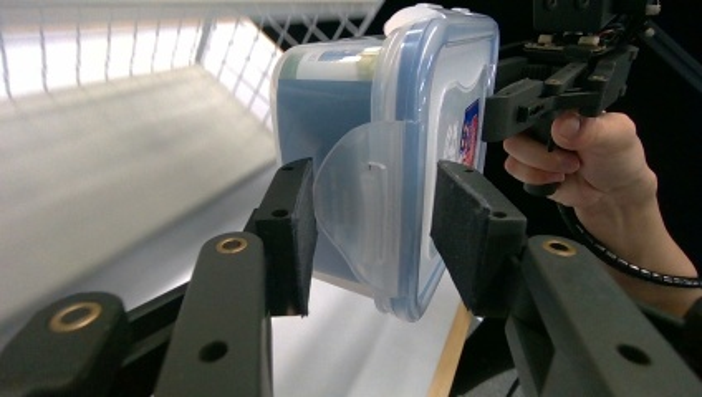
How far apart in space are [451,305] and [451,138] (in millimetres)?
328

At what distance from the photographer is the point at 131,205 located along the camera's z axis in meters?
0.274

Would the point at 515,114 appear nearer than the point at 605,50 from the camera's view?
Yes

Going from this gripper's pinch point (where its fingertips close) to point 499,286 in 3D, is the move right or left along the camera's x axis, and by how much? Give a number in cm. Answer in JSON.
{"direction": "right", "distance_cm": 2.5}

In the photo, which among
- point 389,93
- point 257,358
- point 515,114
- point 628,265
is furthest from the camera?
point 628,265

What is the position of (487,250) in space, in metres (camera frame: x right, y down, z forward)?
(0.031, 0.012, 0.081)

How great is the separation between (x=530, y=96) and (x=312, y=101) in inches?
4.62

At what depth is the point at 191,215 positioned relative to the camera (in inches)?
12.16

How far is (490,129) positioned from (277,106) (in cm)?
10.4

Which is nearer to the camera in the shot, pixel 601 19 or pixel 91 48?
pixel 601 19

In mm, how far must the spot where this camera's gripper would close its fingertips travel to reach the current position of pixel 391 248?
21

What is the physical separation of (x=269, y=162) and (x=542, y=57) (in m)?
0.266

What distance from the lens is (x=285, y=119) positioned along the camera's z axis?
0.462 feet

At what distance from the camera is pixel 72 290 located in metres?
0.229

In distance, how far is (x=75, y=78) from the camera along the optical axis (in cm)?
32.4

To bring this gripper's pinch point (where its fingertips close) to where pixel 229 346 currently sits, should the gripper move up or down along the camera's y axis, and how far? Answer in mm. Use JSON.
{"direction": "down", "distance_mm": 19}

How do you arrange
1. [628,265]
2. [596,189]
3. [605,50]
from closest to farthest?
[605,50]
[596,189]
[628,265]

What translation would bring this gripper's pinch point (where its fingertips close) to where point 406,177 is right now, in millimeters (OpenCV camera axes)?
(7, -8, -3)

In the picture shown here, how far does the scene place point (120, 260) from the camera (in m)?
0.260

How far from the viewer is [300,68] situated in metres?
0.129

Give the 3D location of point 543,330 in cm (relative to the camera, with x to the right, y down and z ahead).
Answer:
(3.9, 2.6, 7.2)

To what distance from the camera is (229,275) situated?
0.065 m

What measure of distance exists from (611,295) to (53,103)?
0.379 metres

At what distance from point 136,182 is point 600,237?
37.5 cm

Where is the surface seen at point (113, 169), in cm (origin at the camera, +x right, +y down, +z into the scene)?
(-18.9, -2.3, 28.3)

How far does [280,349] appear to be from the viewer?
28.4 cm

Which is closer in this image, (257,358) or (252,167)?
(257,358)
